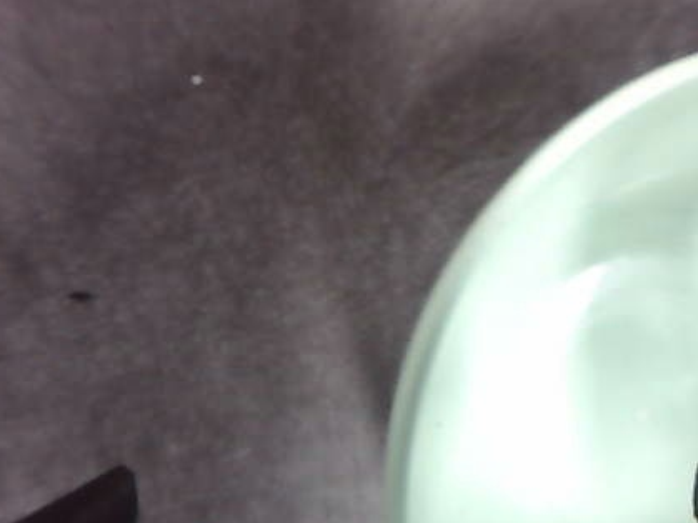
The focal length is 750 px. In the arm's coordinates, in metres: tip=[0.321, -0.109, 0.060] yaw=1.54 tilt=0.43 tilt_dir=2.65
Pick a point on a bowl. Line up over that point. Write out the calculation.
Bowl: at (675, 368)
Where the gripper would land: (423, 482)
Offset right in the image ≈ 0.066 m
Offset up in the image ≈ 0.015 m
Image right, in the arm's axes = (cos(yaw), sin(yaw)) = (cos(1.54), sin(1.54)) = (0.031, 1.000)
Image up, in the arm's axes = (-sin(yaw), cos(yaw)) = (-1.000, 0.031)
Move = offset right · image right + offset up · image up = 0.066 · (0.031, 1.000) + 0.015 · (-1.000, 0.031) = (-0.013, 0.066) m
Goal = tip + move = (0.321, -0.109) + (-0.013, 0.066) = (0.308, -0.043) m
Distance to move = √((-0.013)² + 0.066²) = 0.067 m
Lined up already (within 0.02 m)? 0.067 ≥ 0.02, so no
